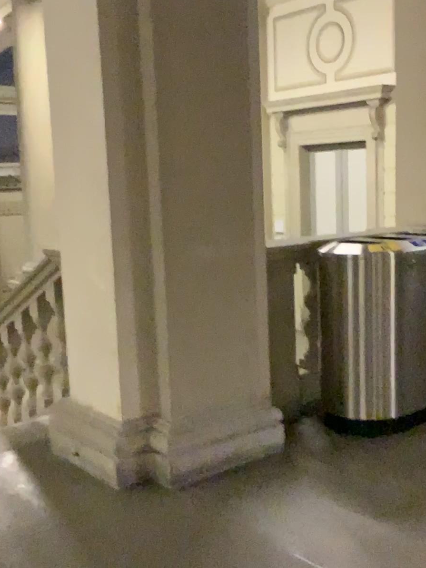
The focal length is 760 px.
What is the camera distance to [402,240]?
398 cm

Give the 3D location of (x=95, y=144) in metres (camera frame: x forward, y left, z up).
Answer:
(3.45, 0.53, 0.63)

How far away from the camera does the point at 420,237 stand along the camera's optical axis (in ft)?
13.4

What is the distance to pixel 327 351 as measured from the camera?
4.31 meters

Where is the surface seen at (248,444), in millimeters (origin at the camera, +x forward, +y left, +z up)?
(3716, -176, -783)

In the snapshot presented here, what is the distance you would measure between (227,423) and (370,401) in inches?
31.0

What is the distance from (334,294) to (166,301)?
1004 mm

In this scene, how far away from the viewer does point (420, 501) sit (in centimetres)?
322

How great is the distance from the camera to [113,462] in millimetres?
3511

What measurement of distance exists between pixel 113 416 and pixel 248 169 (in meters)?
1.36

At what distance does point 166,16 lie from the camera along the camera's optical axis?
3.34 m

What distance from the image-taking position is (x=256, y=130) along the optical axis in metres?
3.81

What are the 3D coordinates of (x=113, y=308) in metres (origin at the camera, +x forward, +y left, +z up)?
(3.51, 0.46, -0.11)

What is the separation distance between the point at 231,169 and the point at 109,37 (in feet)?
2.68

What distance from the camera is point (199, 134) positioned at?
3.50m

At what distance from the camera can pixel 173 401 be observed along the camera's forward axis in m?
3.56

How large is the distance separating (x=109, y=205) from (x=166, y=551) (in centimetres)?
150
